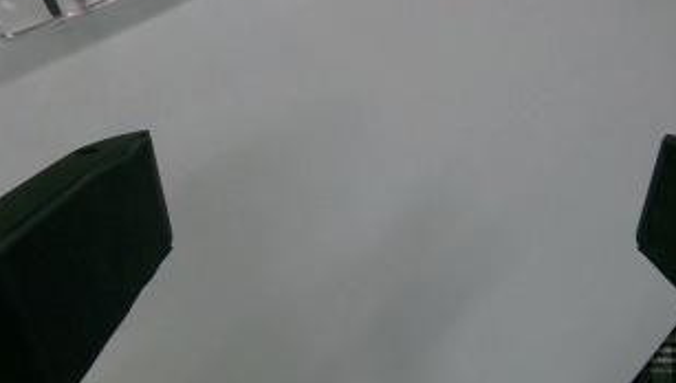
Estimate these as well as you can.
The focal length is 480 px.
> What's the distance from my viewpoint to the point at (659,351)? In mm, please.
175 mm.
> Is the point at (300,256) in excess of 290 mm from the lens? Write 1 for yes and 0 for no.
0
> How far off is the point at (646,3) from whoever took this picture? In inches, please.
10.8 in.
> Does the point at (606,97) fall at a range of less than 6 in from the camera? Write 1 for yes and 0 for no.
0
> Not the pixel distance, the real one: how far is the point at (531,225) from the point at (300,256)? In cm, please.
9.7 cm.
